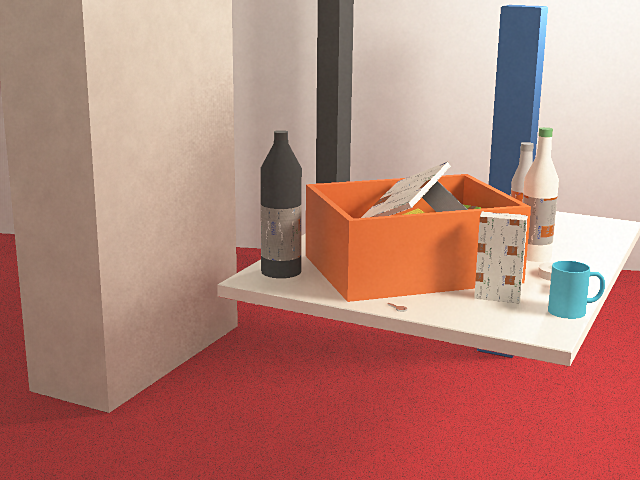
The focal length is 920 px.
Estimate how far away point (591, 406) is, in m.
3.05
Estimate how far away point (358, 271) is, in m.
1.83
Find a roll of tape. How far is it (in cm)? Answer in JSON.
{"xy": [442, 199], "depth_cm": 193.9}
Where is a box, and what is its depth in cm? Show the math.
Pixel: (500, 257)
Opposite edges: (496, 300), (503, 213)
Apparent span = √((503 - 496)² + (300 - 213)²) = 87 px
Actual span ≈ 18.0 cm
Depth = focal length · actual span / apparent span = 920 · 18.0 / 87 = 190.3 cm
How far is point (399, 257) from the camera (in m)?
1.85
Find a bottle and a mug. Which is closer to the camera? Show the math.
Bottle: at (541, 199), depth ≈ 205.2 cm
Mug: at (571, 289), depth ≈ 175.8 cm
Comparison: 175.8 < 205.2
Closer to the camera: mug
